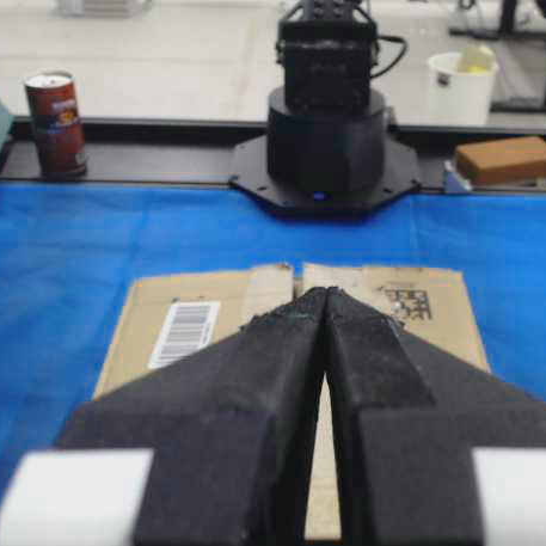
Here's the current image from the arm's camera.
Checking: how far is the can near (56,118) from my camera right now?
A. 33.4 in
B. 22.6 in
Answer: A. 33.4 in
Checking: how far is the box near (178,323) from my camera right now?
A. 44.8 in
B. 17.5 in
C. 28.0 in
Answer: B. 17.5 in
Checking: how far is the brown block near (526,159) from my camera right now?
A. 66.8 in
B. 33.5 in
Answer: B. 33.5 in
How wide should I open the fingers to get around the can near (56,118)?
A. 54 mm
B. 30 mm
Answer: A. 54 mm
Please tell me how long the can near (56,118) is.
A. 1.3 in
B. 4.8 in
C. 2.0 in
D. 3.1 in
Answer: B. 4.8 in
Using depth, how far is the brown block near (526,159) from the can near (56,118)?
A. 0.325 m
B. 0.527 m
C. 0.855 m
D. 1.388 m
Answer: B. 0.527 m
